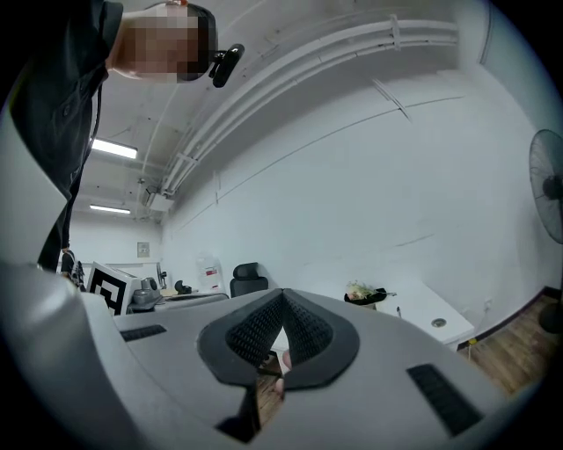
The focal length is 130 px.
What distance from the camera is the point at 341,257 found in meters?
0.978

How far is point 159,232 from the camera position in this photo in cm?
446.9

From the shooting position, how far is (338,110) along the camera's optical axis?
1082 mm

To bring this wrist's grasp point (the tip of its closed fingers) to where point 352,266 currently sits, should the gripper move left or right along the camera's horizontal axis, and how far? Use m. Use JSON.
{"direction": "right", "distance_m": 0.539}

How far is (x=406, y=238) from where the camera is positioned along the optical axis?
74.0 centimetres

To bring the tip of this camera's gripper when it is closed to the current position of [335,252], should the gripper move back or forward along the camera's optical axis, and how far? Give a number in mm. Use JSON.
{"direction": "forward", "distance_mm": 902}

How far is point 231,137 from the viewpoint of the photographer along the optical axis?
6.640 ft

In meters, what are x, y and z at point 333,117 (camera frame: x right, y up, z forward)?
(0.524, 1.103, 1.103)

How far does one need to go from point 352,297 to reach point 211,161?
2.996 metres

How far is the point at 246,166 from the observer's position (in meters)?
1.684

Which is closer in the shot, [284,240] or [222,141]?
[284,240]

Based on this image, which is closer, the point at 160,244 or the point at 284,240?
the point at 284,240

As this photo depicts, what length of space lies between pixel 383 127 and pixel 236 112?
1554 mm

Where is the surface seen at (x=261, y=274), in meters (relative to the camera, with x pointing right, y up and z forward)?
(-0.230, -0.548, 1.376)

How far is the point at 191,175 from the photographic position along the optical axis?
9.367 ft

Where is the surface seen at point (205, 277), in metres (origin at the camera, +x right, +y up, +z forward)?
(-1.068, -0.734, 1.609)

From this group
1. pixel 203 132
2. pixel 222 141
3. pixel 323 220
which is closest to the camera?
pixel 323 220

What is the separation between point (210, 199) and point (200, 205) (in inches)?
16.65

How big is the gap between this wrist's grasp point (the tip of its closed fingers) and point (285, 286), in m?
1.234

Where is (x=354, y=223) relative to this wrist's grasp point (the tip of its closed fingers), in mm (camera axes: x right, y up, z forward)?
(563, 56, 847)

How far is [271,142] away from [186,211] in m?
2.572

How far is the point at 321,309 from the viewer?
2.95 inches

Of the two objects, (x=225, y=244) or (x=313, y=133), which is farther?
(x=225, y=244)

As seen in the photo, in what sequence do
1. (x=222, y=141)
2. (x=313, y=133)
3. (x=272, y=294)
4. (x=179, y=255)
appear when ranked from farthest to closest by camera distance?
1. (x=179, y=255)
2. (x=222, y=141)
3. (x=313, y=133)
4. (x=272, y=294)

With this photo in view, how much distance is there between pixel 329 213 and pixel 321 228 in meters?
0.141

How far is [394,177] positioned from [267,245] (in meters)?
1.290

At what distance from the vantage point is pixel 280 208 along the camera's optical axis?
132.7 cm
